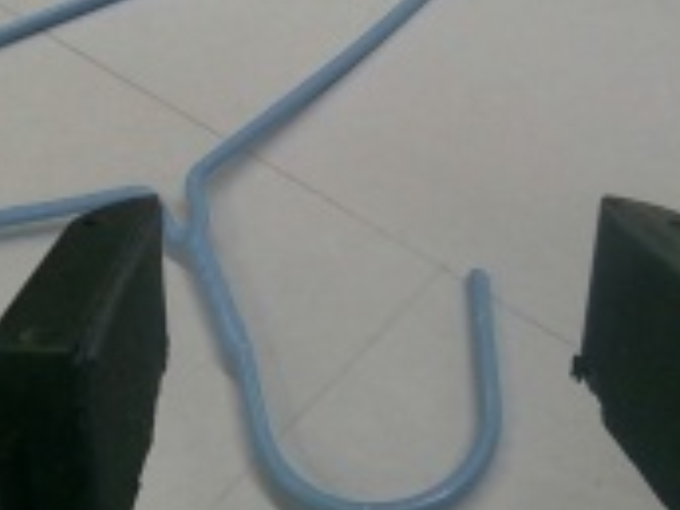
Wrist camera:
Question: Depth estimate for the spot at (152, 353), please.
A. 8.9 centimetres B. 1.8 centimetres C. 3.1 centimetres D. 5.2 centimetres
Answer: A. 8.9 centimetres

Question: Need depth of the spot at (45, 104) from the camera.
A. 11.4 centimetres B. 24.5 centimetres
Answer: B. 24.5 centimetres

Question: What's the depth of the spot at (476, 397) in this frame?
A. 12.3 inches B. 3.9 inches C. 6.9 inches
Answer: C. 6.9 inches

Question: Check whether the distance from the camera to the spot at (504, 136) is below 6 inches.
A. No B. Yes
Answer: A. No

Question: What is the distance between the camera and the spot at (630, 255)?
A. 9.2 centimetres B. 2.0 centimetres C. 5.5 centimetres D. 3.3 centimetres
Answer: A. 9.2 centimetres

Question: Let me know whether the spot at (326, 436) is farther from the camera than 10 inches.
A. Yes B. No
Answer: B. No

